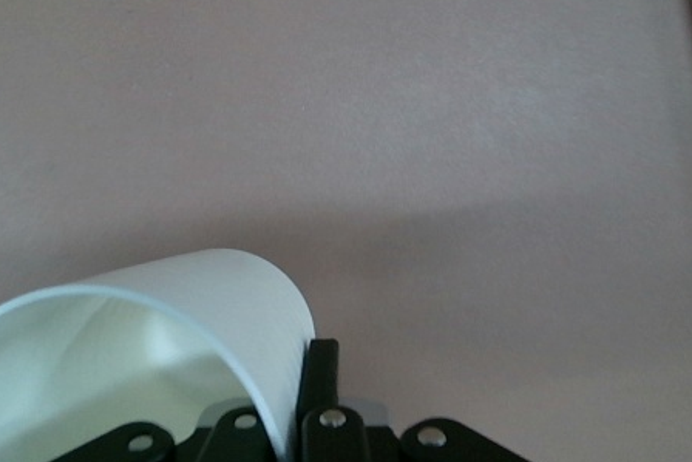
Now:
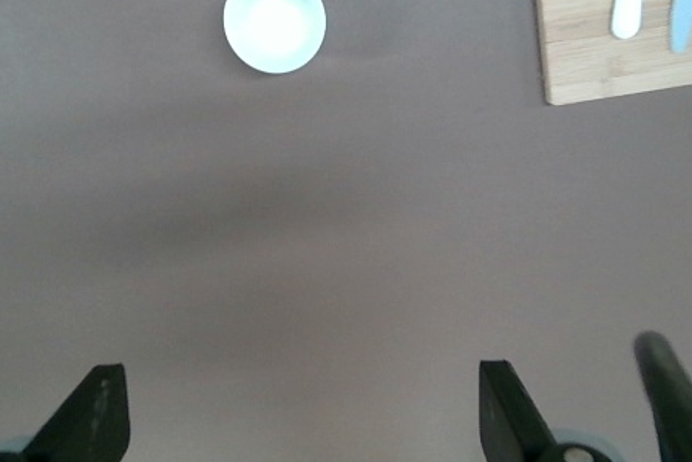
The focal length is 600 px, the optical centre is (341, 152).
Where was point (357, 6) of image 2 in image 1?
[380, 212]
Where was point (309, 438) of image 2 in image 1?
out of view
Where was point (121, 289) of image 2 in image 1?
out of view
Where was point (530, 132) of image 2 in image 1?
out of view
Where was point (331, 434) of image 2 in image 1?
out of view
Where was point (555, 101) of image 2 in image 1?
out of view
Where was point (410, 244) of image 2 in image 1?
out of view
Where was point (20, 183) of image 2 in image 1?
out of view
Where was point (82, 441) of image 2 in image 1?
on the gripper
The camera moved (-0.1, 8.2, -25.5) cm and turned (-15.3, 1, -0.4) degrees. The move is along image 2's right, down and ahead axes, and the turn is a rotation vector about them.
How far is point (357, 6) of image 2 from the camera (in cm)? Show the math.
Same point in image 1: (380, 212)
Lens distortion: small
Corrected for the turn = (380, 212) rotated by (15.3, -1, 0.4) degrees = (370, 51)
Shift in y = 51 − 6 = 45 px
Pixels from centre = 51 − 152 = -101 px
Depth = (focal length × move down − pixels from centre × move ahead) / shift = (600 × 8.2 − (-101) × (-25.5)) / 45 = (4920 − 2575.5) / 45 = 2344.5 / 45 = 52.1 cm
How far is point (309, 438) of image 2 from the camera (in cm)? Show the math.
Same point in image 1: out of view, so can't triangulate
Depth by eye ≈ 61.8 cm
